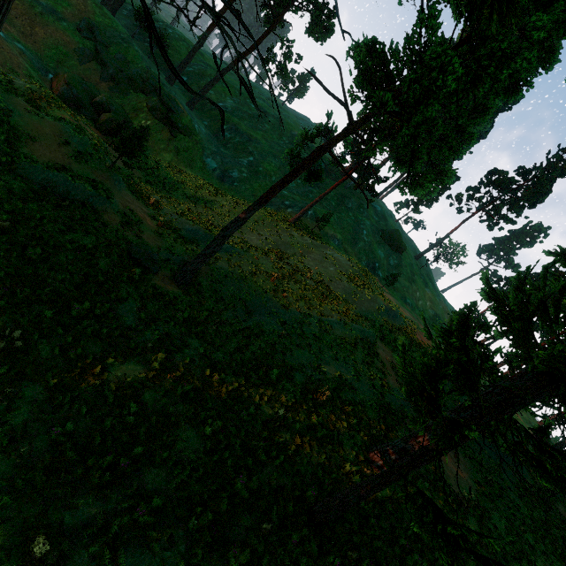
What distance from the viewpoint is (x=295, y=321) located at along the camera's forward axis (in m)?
17.7

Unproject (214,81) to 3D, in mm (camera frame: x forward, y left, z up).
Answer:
(42188, 10217, 29993)

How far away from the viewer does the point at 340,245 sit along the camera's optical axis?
43.0 m

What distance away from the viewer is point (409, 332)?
97.7ft

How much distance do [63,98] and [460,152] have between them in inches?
1429

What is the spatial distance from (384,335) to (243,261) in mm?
13892

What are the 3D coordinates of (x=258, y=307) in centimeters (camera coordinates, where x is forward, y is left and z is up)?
(1786, 153, -153)

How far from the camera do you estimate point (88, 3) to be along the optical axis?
108 feet

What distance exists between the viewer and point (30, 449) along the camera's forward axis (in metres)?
6.23

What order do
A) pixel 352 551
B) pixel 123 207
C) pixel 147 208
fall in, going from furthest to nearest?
pixel 147 208
pixel 123 207
pixel 352 551

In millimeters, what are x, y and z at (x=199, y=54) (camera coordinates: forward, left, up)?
(60062, 17737, 48519)

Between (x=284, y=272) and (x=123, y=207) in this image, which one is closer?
(x=123, y=207)

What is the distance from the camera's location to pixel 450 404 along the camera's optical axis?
22.3 metres

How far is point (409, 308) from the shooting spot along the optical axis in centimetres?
4750

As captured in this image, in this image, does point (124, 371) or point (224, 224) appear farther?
point (224, 224)

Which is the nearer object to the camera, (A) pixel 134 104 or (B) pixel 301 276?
(B) pixel 301 276

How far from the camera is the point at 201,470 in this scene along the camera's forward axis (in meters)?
7.28

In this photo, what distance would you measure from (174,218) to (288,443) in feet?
61.4

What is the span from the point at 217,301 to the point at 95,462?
1060 cm

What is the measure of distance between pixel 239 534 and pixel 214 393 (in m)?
4.04

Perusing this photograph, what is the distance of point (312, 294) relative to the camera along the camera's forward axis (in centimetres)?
2189

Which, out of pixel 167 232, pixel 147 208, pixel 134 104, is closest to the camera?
pixel 167 232

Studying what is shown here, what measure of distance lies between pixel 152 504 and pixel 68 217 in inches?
513
